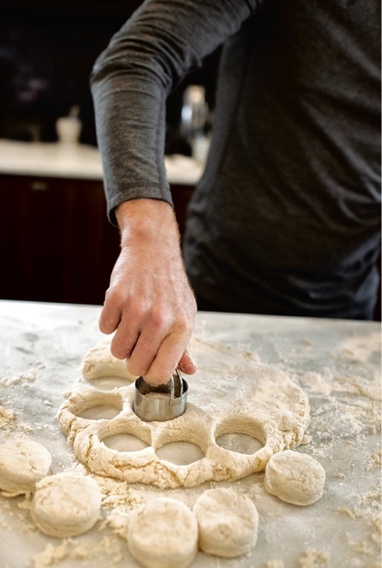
Comparing the point at x=248, y=164 with the round dough biscuit seen at x=226, y=522, the nearer to the camera is the round dough biscuit seen at x=226, y=522.
Comparing the point at x=296, y=93 with the metal biscuit cutter, the nearer to the camera is the metal biscuit cutter.
Comparing the point at x=239, y=55 with the rolled dough seen at x=200, y=425, the nearer to the camera is the rolled dough seen at x=200, y=425.
From the viewpoint of this photo, the point at x=319, y=36 is 0.971 metres away.
Straight-line distance, the rolled dough seen at x=200, y=425 to the round dough biscuit seen at x=226, y=522: 0.142 metres.
The straight-line distance between the point at x=248, y=164 and the metal biscuit cutter seen at x=160, y=399 is 0.433 metres.
